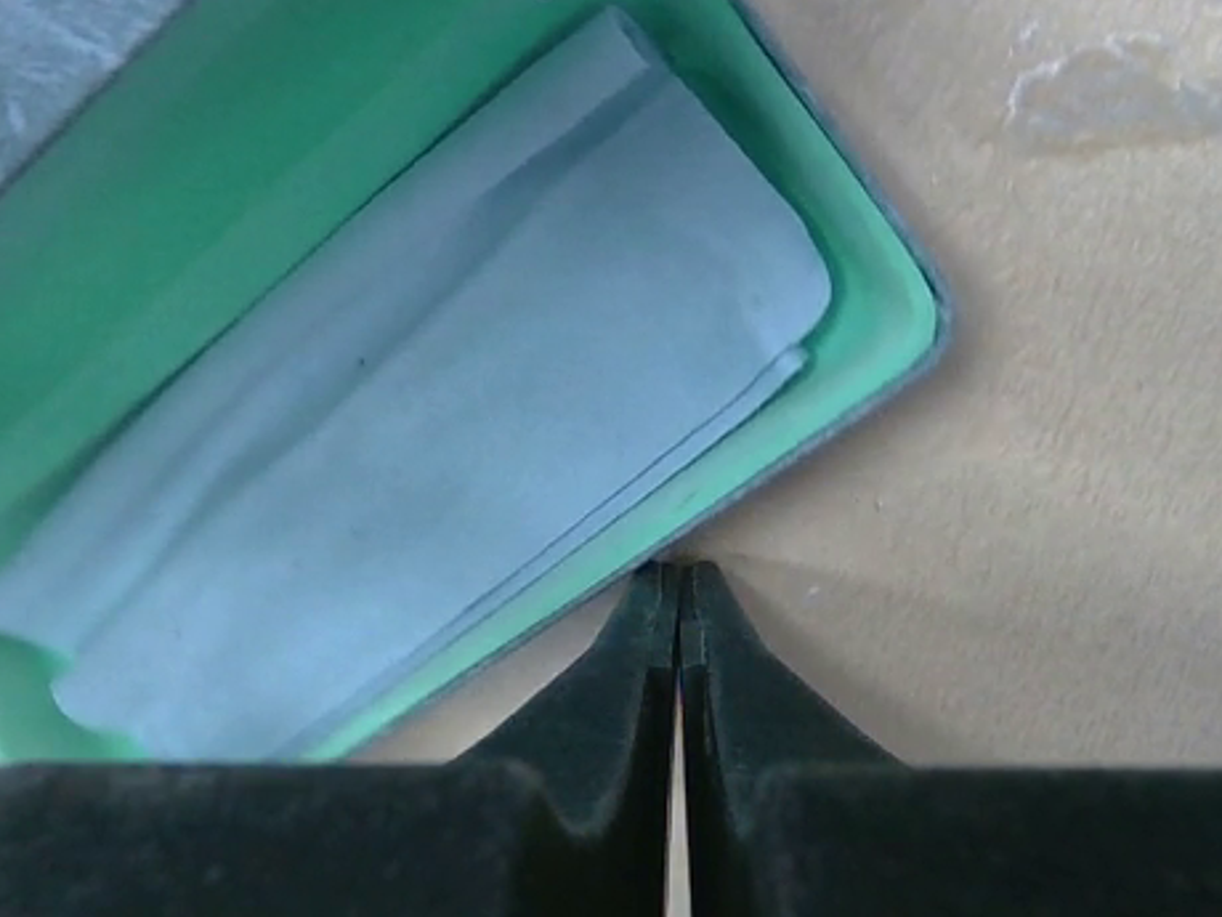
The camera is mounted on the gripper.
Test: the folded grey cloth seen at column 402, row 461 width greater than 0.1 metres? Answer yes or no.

No

